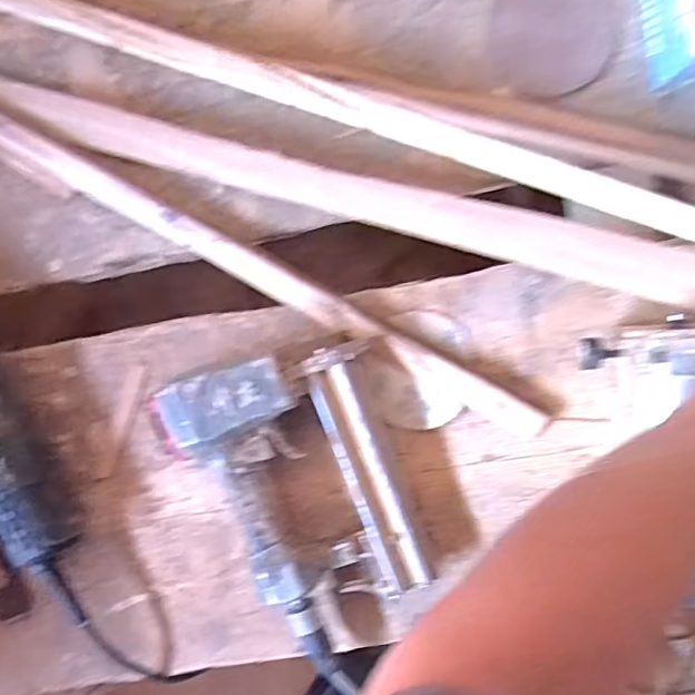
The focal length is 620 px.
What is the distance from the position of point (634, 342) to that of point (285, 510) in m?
0.30

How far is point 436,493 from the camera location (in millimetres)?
524

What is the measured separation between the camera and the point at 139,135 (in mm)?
510

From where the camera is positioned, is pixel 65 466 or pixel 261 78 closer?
pixel 261 78

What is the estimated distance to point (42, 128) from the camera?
51.7 centimetres

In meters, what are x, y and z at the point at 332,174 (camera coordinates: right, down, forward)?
(-0.011, -0.130, 0.486)

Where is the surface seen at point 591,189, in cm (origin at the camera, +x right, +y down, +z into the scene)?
(17.3, -11.1, 44.2)

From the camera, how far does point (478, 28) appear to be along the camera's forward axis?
1.610 feet

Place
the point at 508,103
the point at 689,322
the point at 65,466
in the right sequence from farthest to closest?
1. the point at 65,466
2. the point at 508,103
3. the point at 689,322

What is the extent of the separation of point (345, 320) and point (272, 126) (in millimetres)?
168

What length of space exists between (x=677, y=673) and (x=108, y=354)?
1244 millimetres

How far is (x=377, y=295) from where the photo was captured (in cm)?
51.5

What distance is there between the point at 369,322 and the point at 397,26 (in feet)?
0.74

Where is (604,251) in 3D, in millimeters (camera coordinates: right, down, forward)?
(191, -71, 462)

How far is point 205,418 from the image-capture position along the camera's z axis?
47.1 cm

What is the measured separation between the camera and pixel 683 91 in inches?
18.84

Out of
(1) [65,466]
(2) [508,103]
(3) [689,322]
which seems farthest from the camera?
(1) [65,466]

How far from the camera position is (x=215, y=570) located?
0.55m

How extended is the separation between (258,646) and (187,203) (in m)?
0.39

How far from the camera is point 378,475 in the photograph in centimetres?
49.2

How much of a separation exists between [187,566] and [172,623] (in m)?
0.05

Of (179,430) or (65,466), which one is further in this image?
(65,466)
